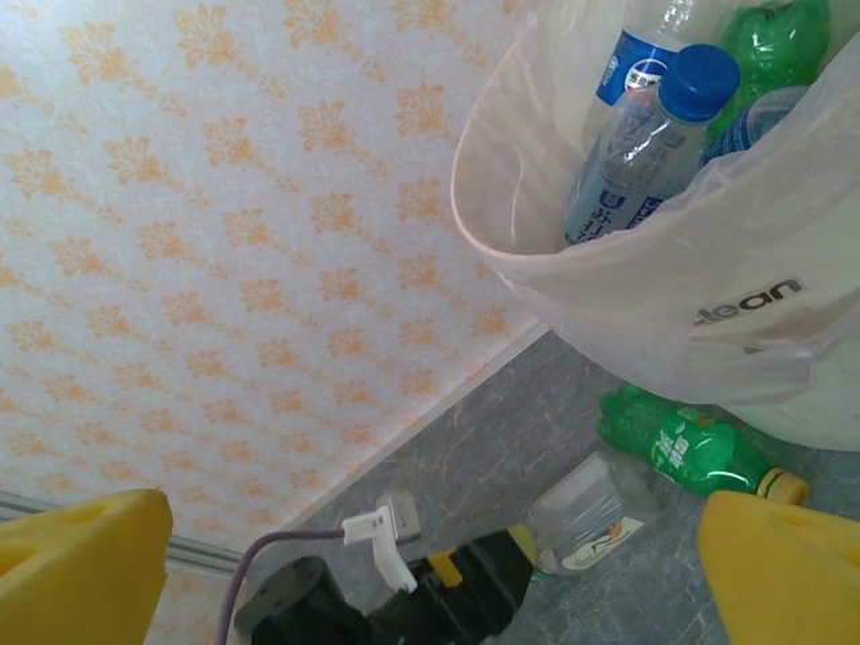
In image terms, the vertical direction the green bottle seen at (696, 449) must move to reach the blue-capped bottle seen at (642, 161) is up.
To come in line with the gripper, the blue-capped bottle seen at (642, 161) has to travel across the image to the left.
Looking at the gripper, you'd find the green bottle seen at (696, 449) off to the right in this shot.
